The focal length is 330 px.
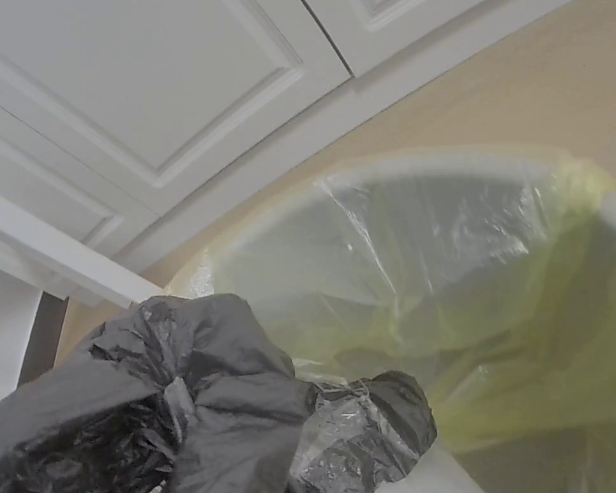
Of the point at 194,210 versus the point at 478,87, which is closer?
the point at 478,87

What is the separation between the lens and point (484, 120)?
42.2cm

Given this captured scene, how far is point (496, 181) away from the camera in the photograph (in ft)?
0.350

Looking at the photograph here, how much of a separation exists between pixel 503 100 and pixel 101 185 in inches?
24.70

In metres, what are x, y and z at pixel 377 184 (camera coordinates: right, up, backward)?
(0.027, 0.023, -0.129)

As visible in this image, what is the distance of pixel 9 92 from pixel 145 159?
23.5 cm

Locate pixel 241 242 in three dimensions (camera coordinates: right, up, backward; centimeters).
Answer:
(-3.0, 0.2, -15.1)

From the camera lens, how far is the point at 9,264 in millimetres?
540

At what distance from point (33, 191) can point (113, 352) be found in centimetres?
58.9

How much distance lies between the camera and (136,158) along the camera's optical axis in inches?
18.76

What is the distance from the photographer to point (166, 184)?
1.728 ft

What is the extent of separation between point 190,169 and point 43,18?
12.33 inches

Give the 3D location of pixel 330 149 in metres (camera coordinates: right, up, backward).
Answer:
(0.041, 0.162, -0.556)

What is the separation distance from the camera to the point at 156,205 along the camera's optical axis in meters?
0.553

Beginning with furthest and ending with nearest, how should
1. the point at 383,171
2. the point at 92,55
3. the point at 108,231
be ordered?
the point at 108,231
the point at 92,55
the point at 383,171

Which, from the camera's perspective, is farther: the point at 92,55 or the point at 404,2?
the point at 404,2

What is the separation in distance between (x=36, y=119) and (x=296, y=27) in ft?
1.296

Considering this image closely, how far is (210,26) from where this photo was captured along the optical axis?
1.208ft

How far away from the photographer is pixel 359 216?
0.453 ft

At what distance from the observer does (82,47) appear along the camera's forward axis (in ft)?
1.080

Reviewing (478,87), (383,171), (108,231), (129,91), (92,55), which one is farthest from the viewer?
(108,231)

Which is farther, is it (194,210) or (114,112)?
(194,210)

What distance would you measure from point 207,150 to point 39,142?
0.898ft
